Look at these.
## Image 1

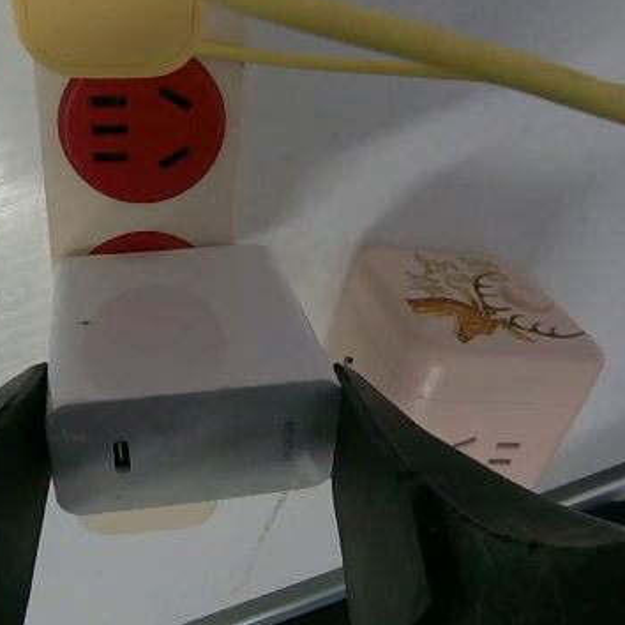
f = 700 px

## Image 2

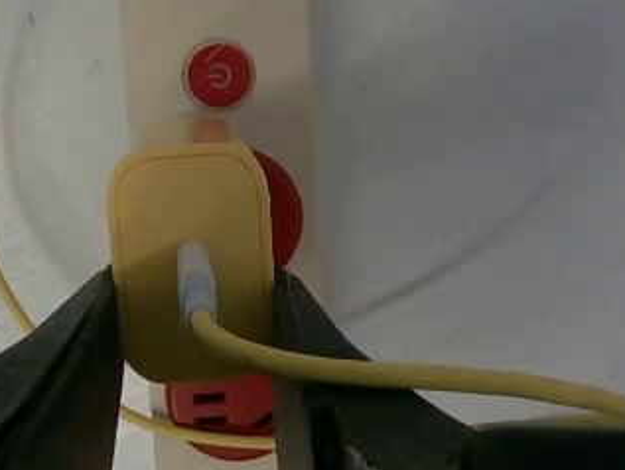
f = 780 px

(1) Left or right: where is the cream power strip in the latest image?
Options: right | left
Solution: left
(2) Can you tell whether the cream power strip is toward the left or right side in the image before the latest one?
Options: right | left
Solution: left
